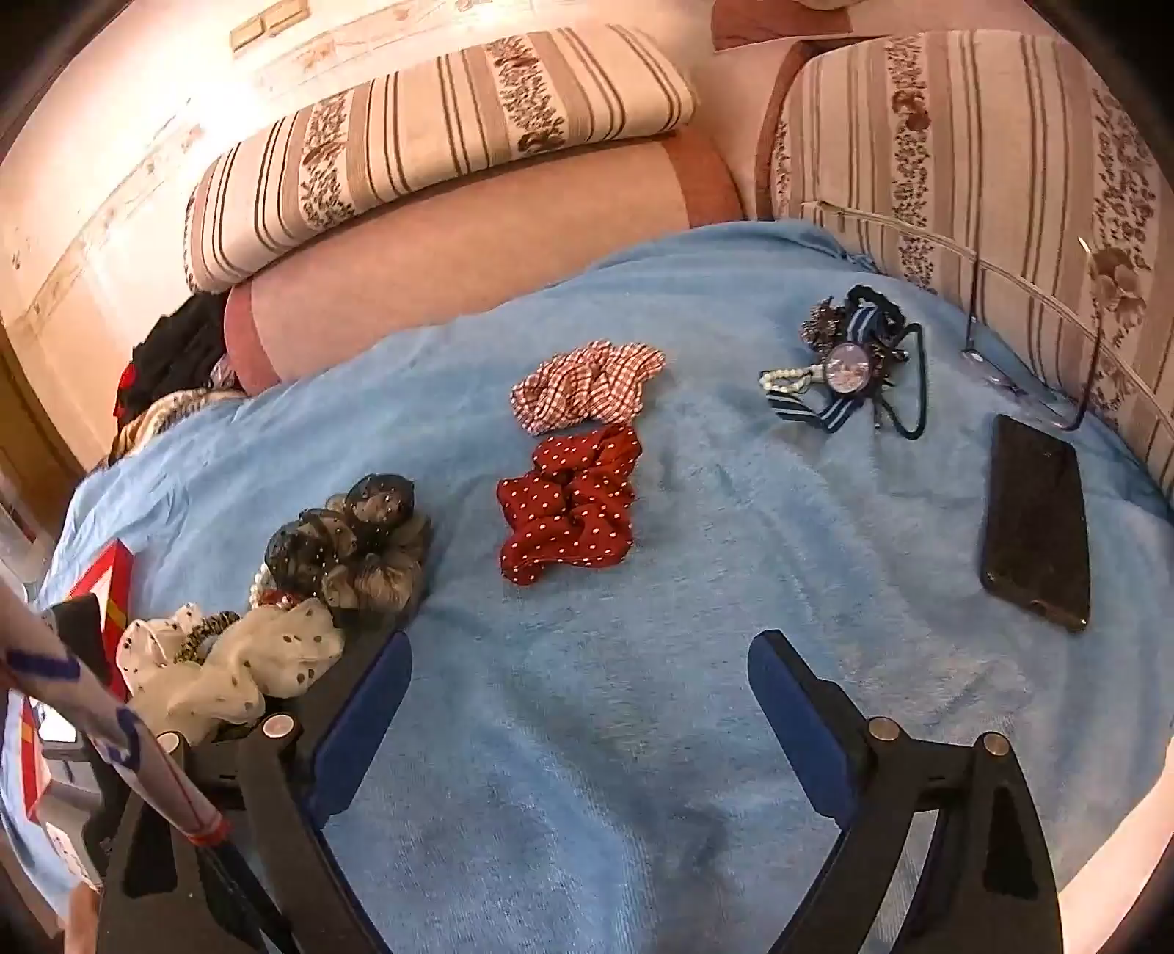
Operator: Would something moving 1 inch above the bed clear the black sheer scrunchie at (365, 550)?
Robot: No
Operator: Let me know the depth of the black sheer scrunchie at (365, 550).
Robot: 8.2 inches
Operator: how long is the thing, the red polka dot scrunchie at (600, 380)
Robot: 3.5 inches
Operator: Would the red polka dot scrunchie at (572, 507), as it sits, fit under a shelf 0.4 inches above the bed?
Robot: No
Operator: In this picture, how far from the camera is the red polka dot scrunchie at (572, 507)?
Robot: 8.5 inches
